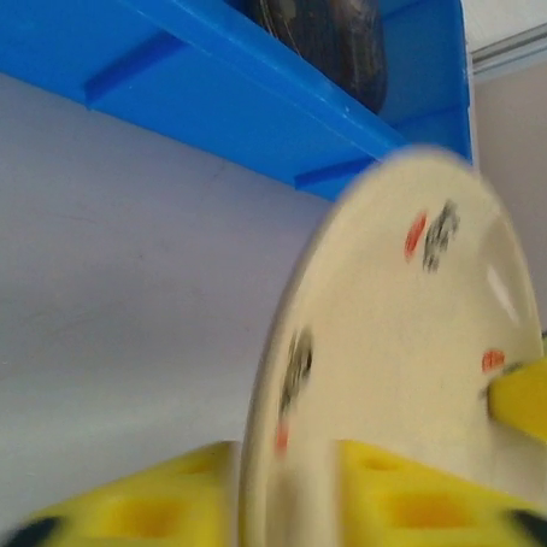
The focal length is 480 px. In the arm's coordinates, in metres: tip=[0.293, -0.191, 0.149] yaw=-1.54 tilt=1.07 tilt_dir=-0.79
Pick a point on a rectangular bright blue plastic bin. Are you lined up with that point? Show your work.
Rectangular bright blue plastic bin: pixel (184, 69)
Spot straight below the gripper: (280, 464)
Gap right in the picture ~ 0.022 m (as if seen from straight overhead; perspective puts the point's pixel left of the landing spot)
Gap up in the picture ~ 0.128 m
Picture right, in the arm's axes = (cos(yaw), sin(yaw)) = (cos(-1.54), sin(-1.54)) = (0.031, -1.000)
Picture up, in the arm's axes = (-sin(yaw), cos(yaw)) = (1.000, 0.031)
Move = gap right * picture right + gap up * picture up = 0.022 * (0.031, -1.000) + 0.128 * (1.000, 0.031) = (0.129, -0.018) m
New position = tip + move = (0.293, -0.191) + (0.129, -0.018) = (0.422, -0.209) m
Distance to move = sqrt(0.129**2 + (-0.018)**2) = 0.130 m
Lined up (within 0.02 m)? 0.130 >= 0.02, so no
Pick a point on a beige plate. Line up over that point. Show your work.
Beige plate: pixel (406, 304)
Spot straight below the gripper: (280, 464)
Gap right in the picture ~ 0.052 m
Gap up in the picture ~ 0.038 m
Picture right, in the arm's axes = (cos(yaw), sin(yaw)) = (cos(-1.54), sin(-1.54)) = (0.031, -1.000)
Picture up, in the arm's axes = (-sin(yaw), cos(yaw)) = (1.000, 0.031)
Move = gap right * picture right + gap up * picture up = 0.052 * (0.031, -1.000) + 0.038 * (1.000, 0.031) = (0.040, -0.051) m
New position = tip + move = (0.293, -0.191) + (0.040, -0.051) = (0.333, -0.242) m
Distance to move = sqrt(0.040**2 + (-0.051)**2) = 0.065 m
Lined up already (within 0.02 m)? 0.065 >= 0.02, so no
